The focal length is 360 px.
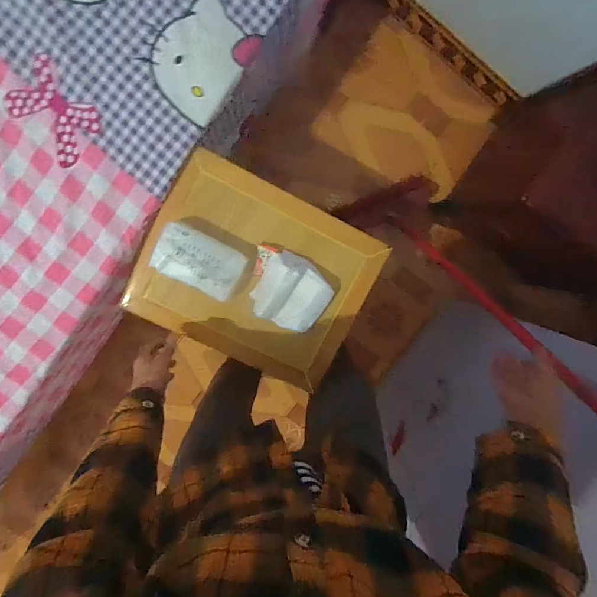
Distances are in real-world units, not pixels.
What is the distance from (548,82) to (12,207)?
4.094 ft

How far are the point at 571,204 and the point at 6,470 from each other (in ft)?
5.474

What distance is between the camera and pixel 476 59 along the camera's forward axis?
103.2 cm

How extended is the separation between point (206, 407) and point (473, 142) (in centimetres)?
111.6

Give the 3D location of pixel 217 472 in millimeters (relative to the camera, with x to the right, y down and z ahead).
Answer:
(-122, 259, 546)

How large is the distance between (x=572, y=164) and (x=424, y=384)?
27.50 inches

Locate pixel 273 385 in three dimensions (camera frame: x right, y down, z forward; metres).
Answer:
(-0.089, 0.299, 1.266)

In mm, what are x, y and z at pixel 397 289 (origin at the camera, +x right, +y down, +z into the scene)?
(329, -31, 1233)

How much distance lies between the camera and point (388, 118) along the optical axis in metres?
1.123

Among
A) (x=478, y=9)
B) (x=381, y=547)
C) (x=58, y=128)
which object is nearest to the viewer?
(x=381, y=547)

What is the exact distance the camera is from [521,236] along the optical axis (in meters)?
1.159

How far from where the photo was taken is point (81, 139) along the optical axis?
615 millimetres

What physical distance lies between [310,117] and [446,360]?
31.29 inches

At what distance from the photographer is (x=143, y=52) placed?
0.602 meters

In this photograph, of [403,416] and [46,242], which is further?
[403,416]

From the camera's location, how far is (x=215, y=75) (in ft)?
2.039

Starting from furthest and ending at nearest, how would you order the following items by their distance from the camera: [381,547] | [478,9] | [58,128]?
[478,9] → [58,128] → [381,547]

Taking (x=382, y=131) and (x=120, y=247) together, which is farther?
(x=382, y=131)

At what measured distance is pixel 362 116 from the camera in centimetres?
110.6

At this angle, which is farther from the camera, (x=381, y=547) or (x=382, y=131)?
(x=382, y=131)

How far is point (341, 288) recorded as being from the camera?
2.449ft

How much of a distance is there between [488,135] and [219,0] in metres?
0.879

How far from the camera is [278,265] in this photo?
66.3 centimetres
